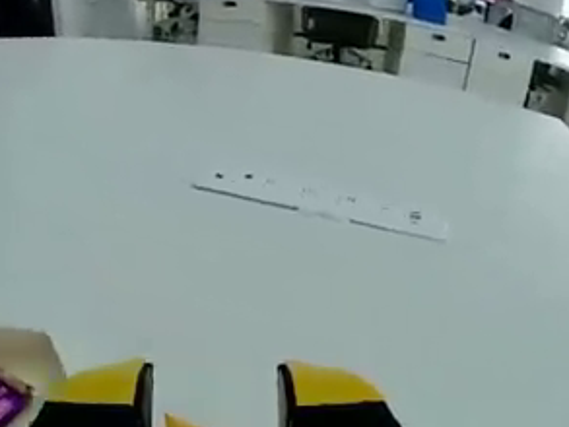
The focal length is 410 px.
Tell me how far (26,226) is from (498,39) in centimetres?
254.5

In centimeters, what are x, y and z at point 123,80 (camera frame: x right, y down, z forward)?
(-30.8, -25.9, 72.3)

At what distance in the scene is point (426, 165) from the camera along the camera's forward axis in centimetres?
55.6

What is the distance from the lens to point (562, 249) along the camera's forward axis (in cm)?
43.1

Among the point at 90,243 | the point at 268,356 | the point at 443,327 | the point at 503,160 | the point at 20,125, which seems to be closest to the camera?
the point at 268,356

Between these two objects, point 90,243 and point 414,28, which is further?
point 414,28

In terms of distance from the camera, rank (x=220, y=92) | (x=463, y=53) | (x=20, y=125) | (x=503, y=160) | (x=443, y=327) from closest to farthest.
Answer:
(x=443, y=327) → (x=20, y=125) → (x=503, y=160) → (x=220, y=92) → (x=463, y=53)

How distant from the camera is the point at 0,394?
0.649ft

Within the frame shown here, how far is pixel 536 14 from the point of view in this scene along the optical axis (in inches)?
106.76

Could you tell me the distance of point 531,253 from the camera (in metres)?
0.420

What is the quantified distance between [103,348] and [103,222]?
0.508 ft

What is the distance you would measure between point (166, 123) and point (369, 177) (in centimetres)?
30.2

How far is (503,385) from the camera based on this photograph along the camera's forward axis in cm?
27.8

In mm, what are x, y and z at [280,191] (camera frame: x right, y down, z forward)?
(-4, -25, 463)

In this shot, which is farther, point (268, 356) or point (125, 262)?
point (125, 262)

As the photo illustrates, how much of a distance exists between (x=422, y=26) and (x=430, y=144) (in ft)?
5.527

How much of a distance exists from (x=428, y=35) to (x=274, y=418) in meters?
2.176

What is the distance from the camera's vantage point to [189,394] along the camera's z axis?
25.1 centimetres

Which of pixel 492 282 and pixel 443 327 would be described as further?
pixel 492 282

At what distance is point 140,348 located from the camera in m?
0.273

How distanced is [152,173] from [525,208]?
493mm

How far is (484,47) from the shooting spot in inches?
75.49

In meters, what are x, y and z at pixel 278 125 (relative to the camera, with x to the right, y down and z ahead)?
(-0.007, -0.132, 0.608)
